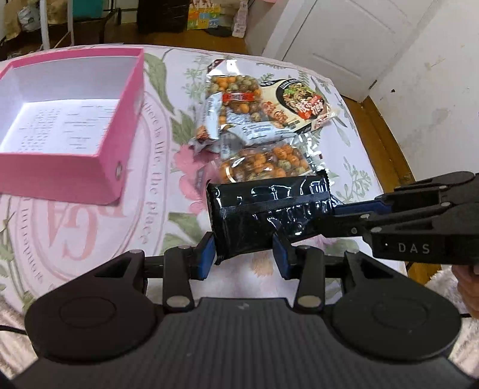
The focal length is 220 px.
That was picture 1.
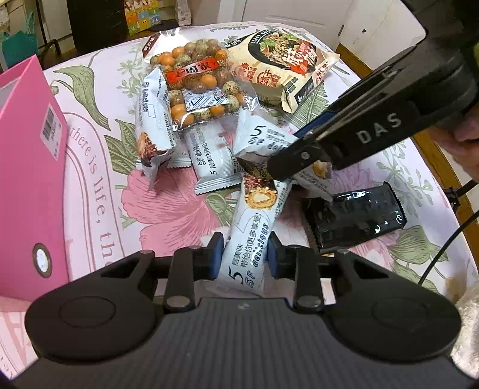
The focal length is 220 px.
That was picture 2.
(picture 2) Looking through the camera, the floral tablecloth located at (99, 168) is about 184 mm away.
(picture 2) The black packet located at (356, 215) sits 187 mm from the camera.
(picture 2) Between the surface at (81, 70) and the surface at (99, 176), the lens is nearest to the surface at (99, 176).
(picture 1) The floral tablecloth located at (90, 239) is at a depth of 222 mm.
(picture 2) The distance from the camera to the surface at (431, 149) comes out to 1029 mm.
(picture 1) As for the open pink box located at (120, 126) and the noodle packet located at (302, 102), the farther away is the noodle packet.
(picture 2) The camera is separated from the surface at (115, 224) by 162 mm.
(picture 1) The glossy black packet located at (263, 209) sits 162 mm from the camera.
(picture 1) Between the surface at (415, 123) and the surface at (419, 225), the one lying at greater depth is the surface at (415, 123).
